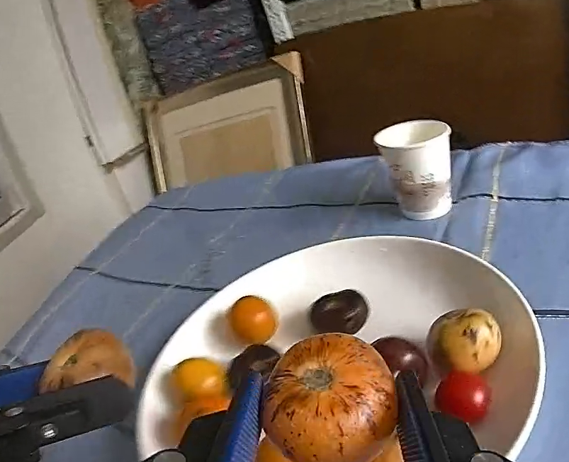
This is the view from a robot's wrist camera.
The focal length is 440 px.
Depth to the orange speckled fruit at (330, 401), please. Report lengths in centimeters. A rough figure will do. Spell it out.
Ten centimetres
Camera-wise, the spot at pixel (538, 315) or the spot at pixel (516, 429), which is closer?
The spot at pixel (516, 429)
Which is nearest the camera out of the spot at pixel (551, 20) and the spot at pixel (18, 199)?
The spot at pixel (551, 20)
